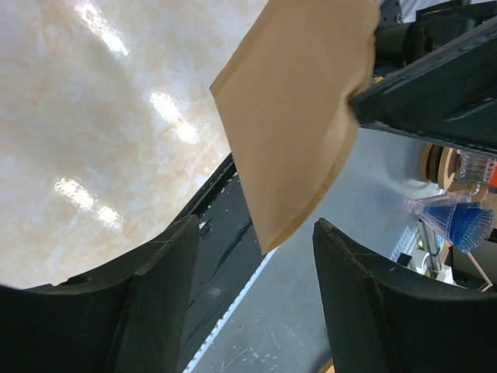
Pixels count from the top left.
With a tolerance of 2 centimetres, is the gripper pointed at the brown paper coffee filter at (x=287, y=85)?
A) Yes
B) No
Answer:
B
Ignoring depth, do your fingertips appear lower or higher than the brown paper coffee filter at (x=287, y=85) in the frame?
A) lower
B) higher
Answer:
A
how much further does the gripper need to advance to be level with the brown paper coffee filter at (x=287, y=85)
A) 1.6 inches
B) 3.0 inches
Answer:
A
